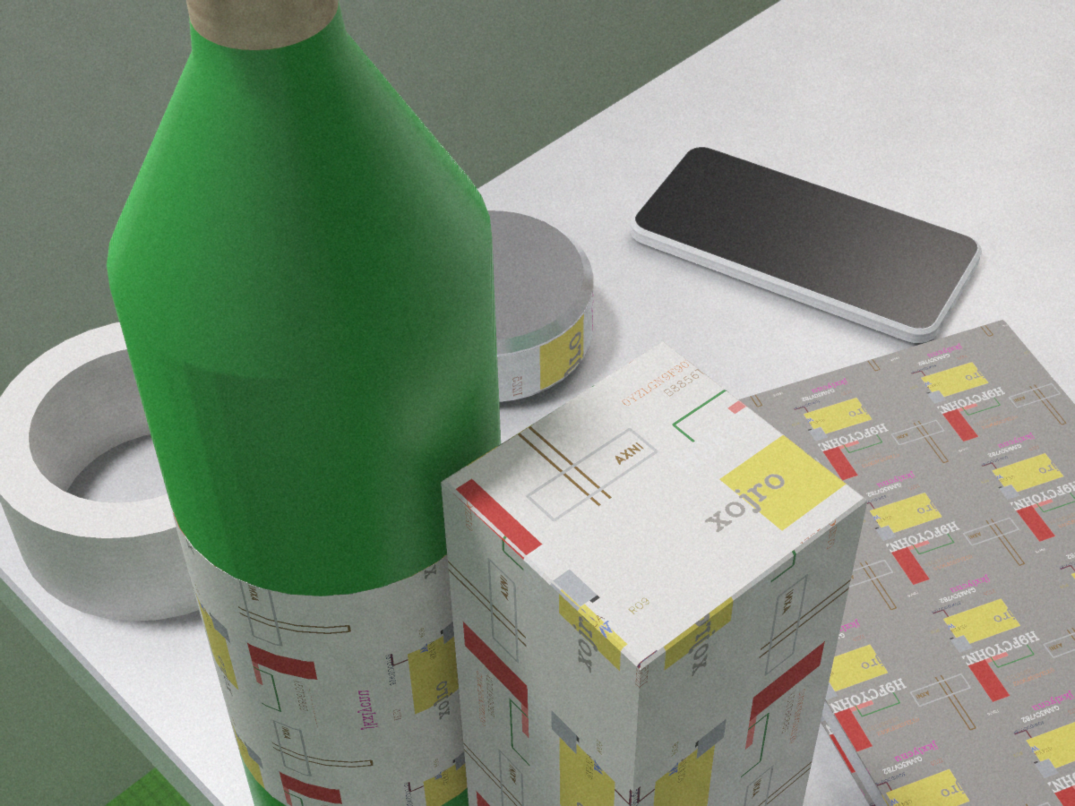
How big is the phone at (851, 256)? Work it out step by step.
True size ≈ 14.2 cm
Opposite edges: (657, 185), (958, 296)
Apparent size = sqrt((958 - 657)^2 + (296 - 185)^2) = 321 px
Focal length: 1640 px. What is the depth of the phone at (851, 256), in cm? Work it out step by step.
Depth = focal length * true size / apparent size = 1640 * 14.2 / 321 = 72.5 cm
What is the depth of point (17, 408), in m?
0.593
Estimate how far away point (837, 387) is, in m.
0.642
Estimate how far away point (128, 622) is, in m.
0.587
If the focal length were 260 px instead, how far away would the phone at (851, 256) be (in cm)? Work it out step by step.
Depth = focal length * true size / apparent size = 260 * 14.2 / 321 = 11.5 cm
